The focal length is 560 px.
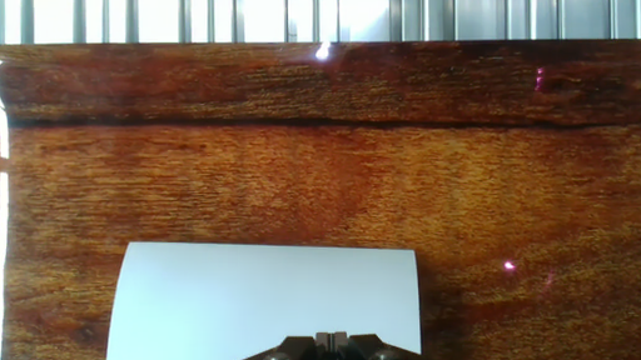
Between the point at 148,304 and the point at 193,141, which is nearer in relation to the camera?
the point at 148,304

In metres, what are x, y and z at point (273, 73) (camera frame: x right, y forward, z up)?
(-0.035, 0.424, 0.080)

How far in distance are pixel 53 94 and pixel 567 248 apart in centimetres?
39.8

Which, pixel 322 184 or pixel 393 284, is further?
pixel 322 184

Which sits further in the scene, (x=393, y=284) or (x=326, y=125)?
(x=326, y=125)

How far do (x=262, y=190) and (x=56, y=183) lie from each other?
15.2 cm

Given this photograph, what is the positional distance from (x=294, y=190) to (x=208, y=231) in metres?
0.071

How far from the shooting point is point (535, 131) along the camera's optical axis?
414mm

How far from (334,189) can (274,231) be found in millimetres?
55

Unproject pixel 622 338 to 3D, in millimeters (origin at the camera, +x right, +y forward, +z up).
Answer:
(222, 408, -116)

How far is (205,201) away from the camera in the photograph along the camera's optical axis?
42.5 cm

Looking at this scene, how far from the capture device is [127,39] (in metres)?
0.431

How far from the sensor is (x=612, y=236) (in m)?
0.410

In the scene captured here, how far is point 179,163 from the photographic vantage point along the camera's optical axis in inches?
16.79

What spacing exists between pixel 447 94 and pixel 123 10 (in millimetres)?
250

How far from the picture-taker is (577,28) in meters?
0.415

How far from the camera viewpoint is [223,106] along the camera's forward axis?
1.398ft

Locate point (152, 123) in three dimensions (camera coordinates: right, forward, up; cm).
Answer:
(-12.5, 42.8, 4.2)

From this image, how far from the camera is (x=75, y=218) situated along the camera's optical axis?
1.407ft

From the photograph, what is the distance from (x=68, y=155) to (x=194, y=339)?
168mm

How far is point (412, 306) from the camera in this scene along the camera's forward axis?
14.85 inches
